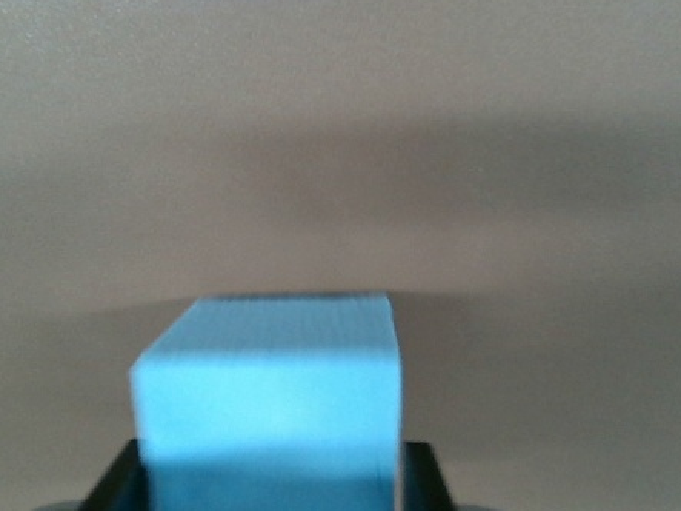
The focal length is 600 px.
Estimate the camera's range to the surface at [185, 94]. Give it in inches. 6.9 inches.
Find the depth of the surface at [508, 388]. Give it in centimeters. 20.6 centimeters.
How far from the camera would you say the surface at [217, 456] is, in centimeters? 13.7 centimeters.
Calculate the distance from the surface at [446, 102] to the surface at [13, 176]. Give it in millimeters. 134 millimeters.
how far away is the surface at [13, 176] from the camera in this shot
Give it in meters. 0.180 meters.
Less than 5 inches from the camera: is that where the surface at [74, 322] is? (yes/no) No.
